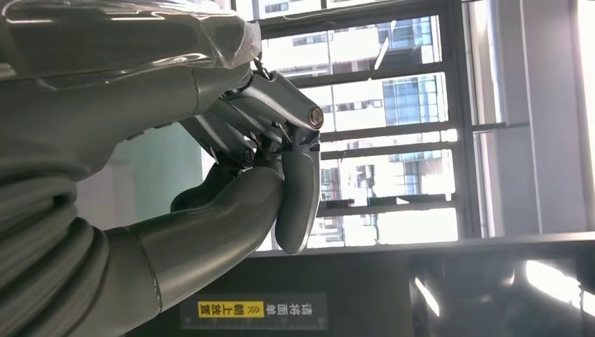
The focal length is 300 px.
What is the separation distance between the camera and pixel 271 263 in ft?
1.233

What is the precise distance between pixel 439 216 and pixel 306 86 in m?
1.307

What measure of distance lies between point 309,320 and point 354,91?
1.969m

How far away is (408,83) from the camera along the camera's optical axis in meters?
2.062

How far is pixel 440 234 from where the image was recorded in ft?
6.599

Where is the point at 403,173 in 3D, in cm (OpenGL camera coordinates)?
(72.6, -4.7, -207.2)

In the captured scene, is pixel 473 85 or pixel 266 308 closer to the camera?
pixel 266 308

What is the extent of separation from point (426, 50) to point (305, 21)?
0.899 m

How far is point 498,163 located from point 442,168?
12.50 inches

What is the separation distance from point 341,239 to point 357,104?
3.161 feet

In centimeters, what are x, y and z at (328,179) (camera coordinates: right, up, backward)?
(21.7, -9.5, -218.4)

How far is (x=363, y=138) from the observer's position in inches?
84.01

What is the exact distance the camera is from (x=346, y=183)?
2156 mm

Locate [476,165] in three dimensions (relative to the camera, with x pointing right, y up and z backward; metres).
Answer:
(1.118, 0.006, -1.886)

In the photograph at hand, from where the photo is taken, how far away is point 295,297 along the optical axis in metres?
0.370

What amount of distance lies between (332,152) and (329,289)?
6.078 ft

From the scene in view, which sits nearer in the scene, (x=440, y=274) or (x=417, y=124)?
(x=440, y=274)

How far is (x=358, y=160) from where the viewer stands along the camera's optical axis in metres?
2.145

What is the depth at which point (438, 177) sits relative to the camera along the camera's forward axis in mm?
2015

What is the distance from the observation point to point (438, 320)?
0.347 m

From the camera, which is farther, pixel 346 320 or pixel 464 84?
pixel 464 84
